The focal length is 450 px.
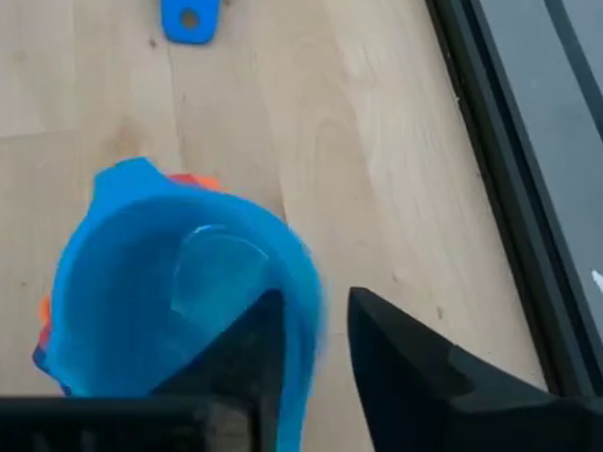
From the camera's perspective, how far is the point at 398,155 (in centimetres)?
23.9

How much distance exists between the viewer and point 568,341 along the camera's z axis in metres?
0.21

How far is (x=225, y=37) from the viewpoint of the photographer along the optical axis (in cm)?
23.9

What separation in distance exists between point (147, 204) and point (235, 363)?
8.5cm

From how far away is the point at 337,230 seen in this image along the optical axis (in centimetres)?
21.9

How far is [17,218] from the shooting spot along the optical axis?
0.19m

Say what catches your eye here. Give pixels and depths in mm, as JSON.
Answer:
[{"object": "light blue cup", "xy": [178, 296], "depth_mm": 156}, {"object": "blue handle", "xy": [189, 8], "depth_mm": 227}]

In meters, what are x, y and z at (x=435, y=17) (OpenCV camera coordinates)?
(0.079, -0.125, 0.270)

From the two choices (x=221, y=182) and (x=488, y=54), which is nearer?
(x=221, y=182)

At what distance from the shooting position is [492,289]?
22.6 centimetres

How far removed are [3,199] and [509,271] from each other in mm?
245

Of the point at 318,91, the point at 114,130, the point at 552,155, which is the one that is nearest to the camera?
the point at 114,130

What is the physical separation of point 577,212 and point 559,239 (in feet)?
4.14

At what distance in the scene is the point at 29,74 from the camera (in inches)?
8.21

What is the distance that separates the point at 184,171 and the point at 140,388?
108 mm

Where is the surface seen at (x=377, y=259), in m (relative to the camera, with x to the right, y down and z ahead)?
(0.037, 0.016, 0.219)

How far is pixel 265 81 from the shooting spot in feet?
0.77
